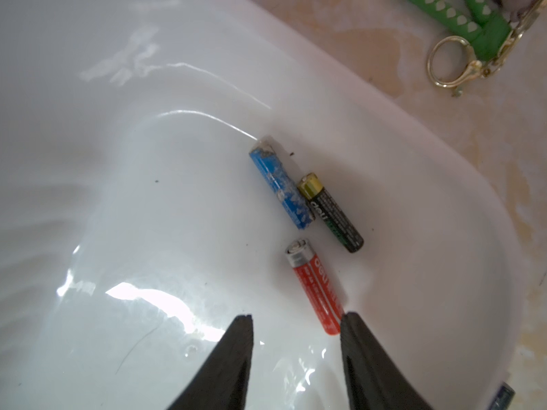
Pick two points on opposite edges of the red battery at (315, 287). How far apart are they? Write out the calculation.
Actual size ≈ 1.3 cm
Opposite edges: (305, 293), (328, 281)
Apparent size = √((328 - 305)² + (293 - 281)²) = 26 px
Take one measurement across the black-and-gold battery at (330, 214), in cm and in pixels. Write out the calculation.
Actual size ≈ 4.4 cm
Opposite edges: (303, 177), (357, 250)
Apparent size = √((357 - 303)² + (250 - 177)²) = 91 px
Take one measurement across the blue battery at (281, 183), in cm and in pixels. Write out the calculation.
Actual size ≈ 4.2 cm
Opposite edges: (256, 144), (308, 225)
Apparent size = √((308 - 256)² + (225 - 144)²) = 96 px
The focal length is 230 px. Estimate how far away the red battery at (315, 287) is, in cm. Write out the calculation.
Distance from the camera = focal length × actual size / apparent size = 230 × 1.3 / 26 = 11.5 cm
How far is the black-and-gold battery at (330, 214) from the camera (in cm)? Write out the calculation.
Distance from the camera = focal length × actual size / apparent size = 230 × 4.4 / 91 = 11.1 cm
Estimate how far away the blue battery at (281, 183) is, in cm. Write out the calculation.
Distance from the camera = focal length × actual size / apparent size = 230 × 4.2 / 96 = 10.1 cm
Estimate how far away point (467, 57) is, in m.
0.122
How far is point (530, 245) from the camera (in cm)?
14.8
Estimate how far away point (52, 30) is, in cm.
8.6
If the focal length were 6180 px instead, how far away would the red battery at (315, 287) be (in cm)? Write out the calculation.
Distance from the camera = focal length × actual size / apparent size = 6180 × 1.3 / 26 = 309.0 cm
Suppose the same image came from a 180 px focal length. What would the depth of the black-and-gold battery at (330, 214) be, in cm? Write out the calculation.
Distance from the camera = focal length × actual size / apparent size = 180 × 4.4 / 91 = 8.7 cm
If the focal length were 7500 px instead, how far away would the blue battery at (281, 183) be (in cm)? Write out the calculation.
Distance from the camera = focal length × actual size / apparent size = 7500 × 4.2 / 96 = 328.1 cm
